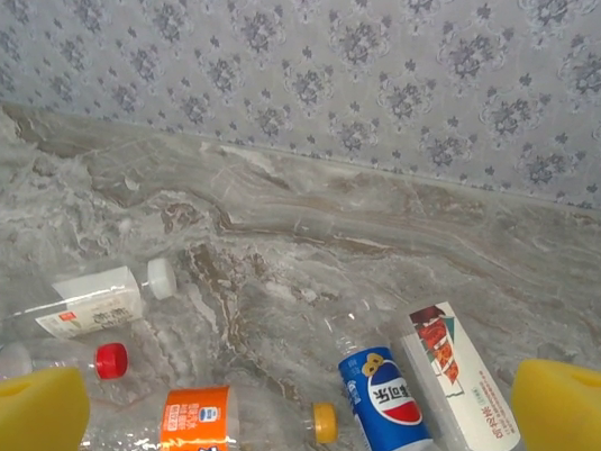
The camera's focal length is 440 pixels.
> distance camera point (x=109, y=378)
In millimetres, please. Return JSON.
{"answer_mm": 393}
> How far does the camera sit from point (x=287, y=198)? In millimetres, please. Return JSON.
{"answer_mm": 554}
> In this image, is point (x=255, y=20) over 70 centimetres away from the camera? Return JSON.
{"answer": false}
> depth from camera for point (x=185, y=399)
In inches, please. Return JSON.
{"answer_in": 13.5}
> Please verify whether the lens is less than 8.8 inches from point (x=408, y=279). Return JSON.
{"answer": false}
